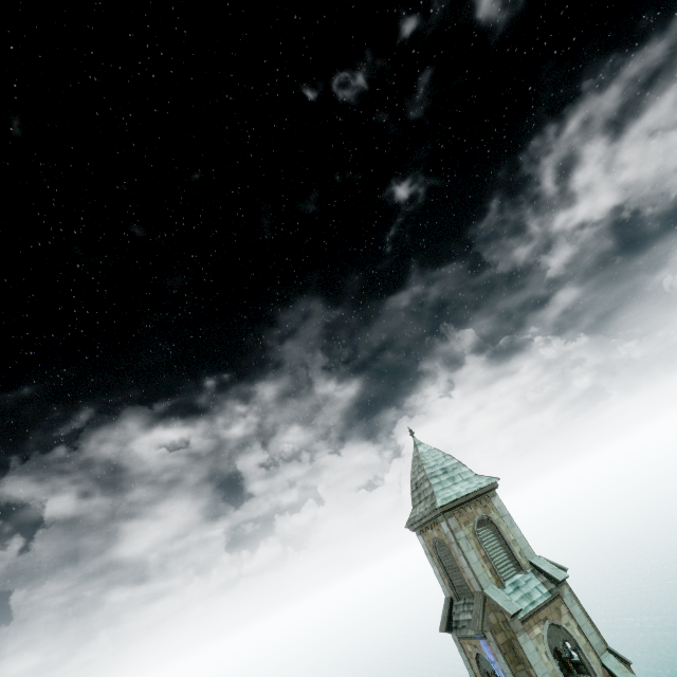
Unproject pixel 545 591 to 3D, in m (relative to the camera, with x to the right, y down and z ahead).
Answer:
(12.30, 15.07, 20.14)

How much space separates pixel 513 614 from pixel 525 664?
8.13 feet

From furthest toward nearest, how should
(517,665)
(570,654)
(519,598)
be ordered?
(570,654) > (519,598) > (517,665)

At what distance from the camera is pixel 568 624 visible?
19391 mm

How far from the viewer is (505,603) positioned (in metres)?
19.2

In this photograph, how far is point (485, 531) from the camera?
22562 millimetres

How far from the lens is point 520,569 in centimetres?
2153

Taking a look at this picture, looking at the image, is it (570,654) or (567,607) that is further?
(570,654)

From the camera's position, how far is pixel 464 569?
2144 cm

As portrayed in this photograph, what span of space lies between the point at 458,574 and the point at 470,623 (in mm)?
2463

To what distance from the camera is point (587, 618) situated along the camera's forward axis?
2047 cm

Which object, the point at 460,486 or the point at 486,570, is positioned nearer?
the point at 486,570

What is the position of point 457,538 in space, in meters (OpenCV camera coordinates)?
(7.68, 12.94, 21.84)

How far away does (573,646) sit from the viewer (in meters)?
18.8

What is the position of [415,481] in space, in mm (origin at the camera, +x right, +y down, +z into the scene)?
(6068, 11340, 26781)

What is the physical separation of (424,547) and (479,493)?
606 centimetres

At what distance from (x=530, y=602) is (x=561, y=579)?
8.06ft

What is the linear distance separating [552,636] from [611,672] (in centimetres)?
300

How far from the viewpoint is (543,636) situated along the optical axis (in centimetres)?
1872

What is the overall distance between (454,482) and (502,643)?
874 cm

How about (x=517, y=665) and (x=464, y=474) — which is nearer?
(x=517, y=665)

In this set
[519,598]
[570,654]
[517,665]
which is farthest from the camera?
[570,654]

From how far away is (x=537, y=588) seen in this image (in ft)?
66.7
